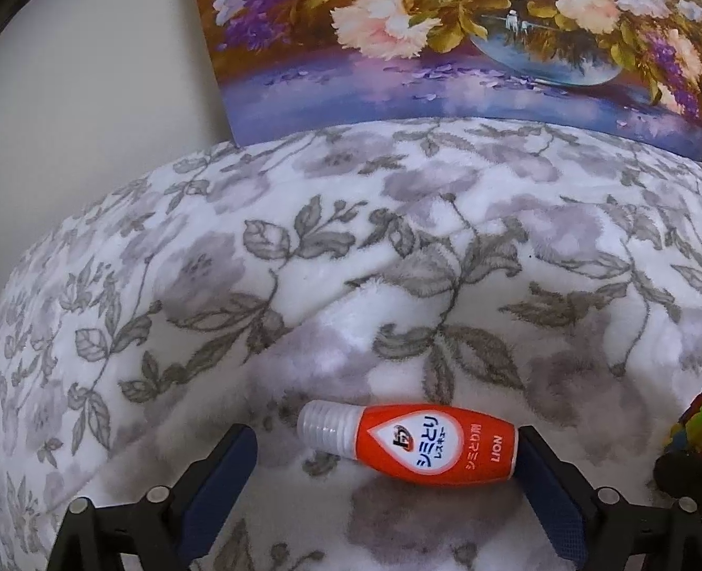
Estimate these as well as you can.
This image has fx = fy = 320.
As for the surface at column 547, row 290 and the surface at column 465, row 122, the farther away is the surface at column 465, row 122.
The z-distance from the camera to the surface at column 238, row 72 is 9.1 in.
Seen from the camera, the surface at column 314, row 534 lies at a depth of 3.5 in.
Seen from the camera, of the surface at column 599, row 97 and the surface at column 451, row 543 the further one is the surface at column 599, row 97.
